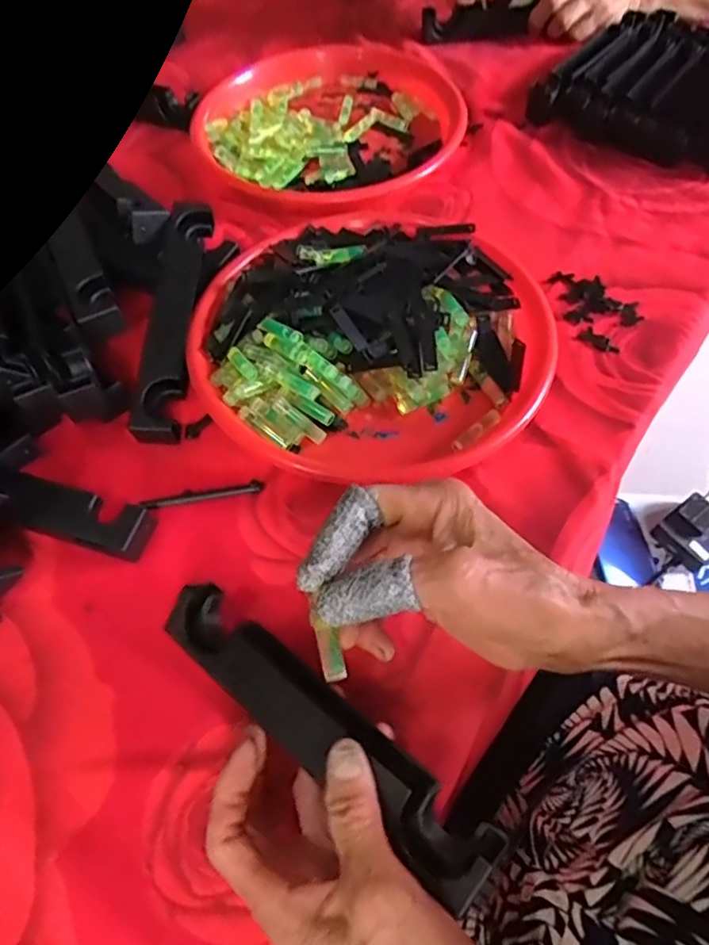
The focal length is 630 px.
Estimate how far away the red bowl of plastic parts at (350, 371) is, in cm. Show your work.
Edge pixels: (187, 350), (556, 350)
Actual size ≈ 26.3 cm
Size in the image = 556 - 187 = 369 px
Depth = focal length × actual size / size in the image = 630 × 26.3 / 369 = 44.9 cm
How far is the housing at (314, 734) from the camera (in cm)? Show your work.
Edge pixels: (184, 587), (486, 882)
Actual size ≈ 20.0 cm
Size in the image = √((486 - 184)² + (882 - 587)²) = 422 px
Depth = focal length × actual size / size in the image = 630 × 20.0 / 422 = 29.9 cm
